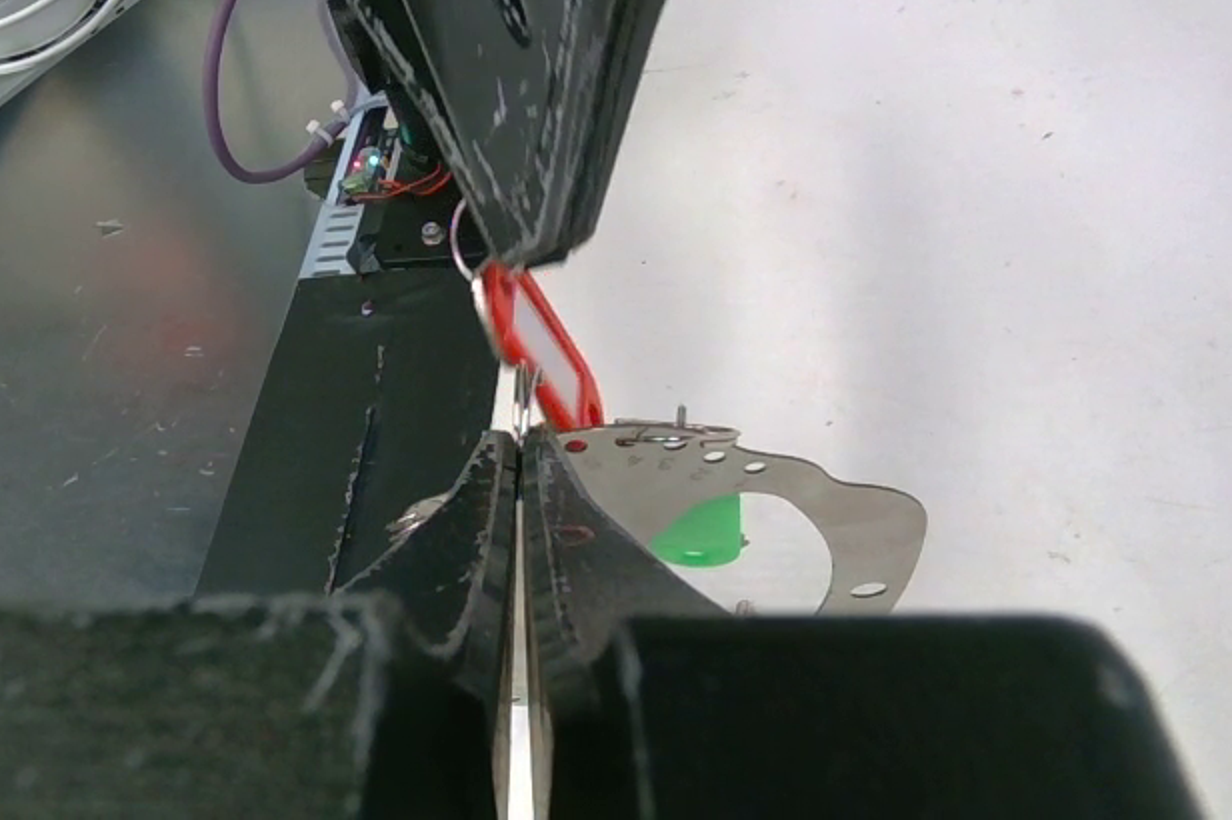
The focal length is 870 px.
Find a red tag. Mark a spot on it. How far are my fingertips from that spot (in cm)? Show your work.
Where the fingertips would meet: at (522, 451), depth: about 14.9 cm
Red tag: at (531, 339), depth: about 15.5 cm
Ahead = object depth - fingertip depth = 15.5 - 14.9 = 0.6 cm
Right of the fingertips: about 0.2 cm
Down from the fingertips: about -1.9 cm
Total distance = sqrt(ahead^2 + right^2 + down^2) = sqrt(0.6^2 + 0.2^2 + (-1.9)^2) = 2.0 cm
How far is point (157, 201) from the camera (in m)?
0.561
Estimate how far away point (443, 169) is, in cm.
50.1
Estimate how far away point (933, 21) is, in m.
0.502
